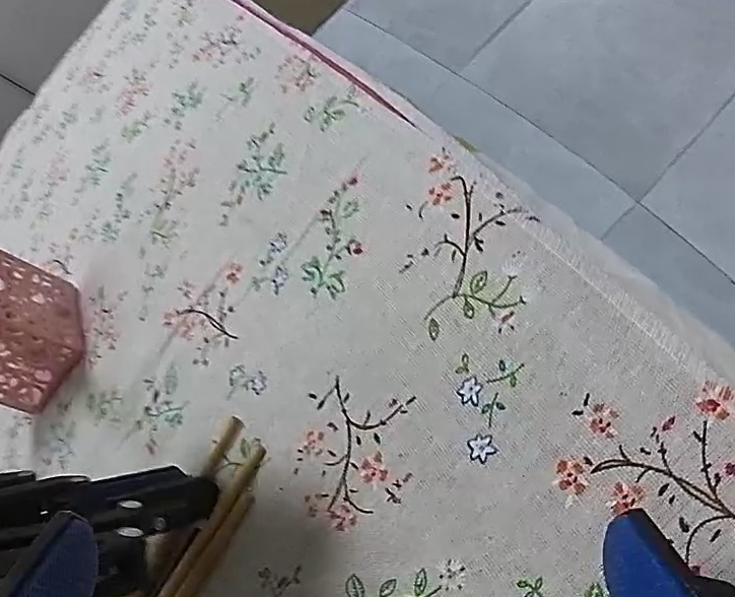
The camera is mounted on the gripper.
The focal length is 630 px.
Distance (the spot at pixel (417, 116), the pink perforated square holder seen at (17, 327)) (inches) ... 9.9
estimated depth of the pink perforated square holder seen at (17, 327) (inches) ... 12.7
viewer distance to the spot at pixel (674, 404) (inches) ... 5.9
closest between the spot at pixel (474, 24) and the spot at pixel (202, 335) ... spot at pixel (202, 335)
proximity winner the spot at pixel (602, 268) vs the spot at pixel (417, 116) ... spot at pixel (602, 268)
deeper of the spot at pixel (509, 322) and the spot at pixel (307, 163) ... spot at pixel (307, 163)
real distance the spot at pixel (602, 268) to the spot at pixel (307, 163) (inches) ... 5.9
